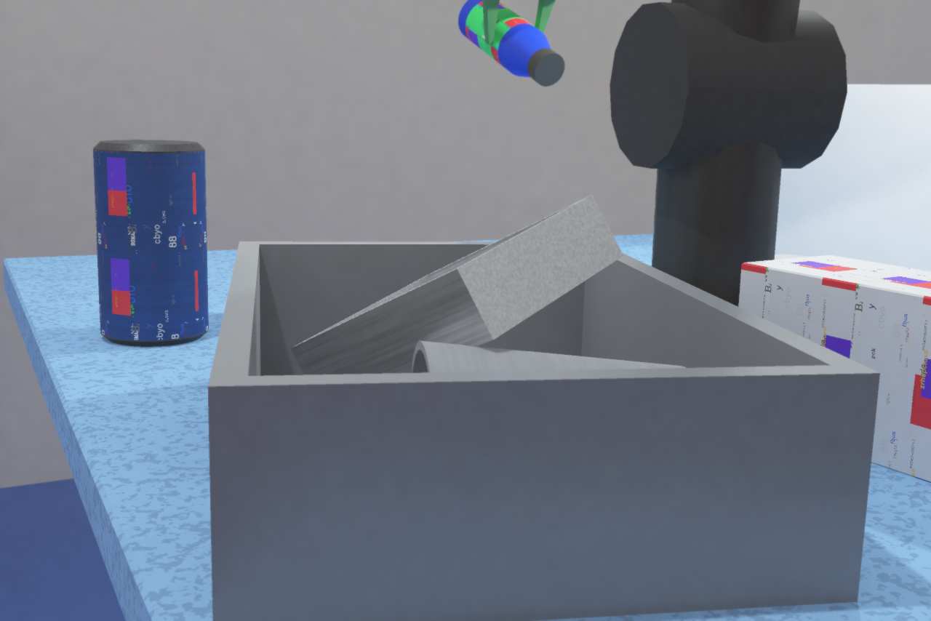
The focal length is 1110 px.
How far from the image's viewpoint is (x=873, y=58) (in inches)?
132.42

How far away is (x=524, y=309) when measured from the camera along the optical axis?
15.42 inches

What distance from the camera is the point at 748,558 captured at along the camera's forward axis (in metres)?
0.342

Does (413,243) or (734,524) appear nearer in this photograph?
(734,524)

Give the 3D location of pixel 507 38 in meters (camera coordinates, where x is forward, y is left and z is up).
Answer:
(0.967, -0.037, 0.237)

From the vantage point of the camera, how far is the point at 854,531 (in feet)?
1.138

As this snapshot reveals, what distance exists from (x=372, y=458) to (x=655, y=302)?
225 mm

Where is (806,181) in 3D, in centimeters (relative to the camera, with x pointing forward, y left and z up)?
(111.4, -34.4, 13.0)

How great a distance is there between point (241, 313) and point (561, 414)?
14.0 cm

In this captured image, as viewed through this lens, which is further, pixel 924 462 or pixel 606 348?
pixel 606 348

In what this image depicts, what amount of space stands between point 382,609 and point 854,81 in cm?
344.0

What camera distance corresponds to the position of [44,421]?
2852mm

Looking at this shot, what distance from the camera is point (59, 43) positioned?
2.706 m

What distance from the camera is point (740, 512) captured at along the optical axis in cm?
33.9

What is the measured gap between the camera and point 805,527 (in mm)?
344

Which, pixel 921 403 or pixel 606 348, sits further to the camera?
pixel 606 348

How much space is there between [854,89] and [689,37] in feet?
1.638
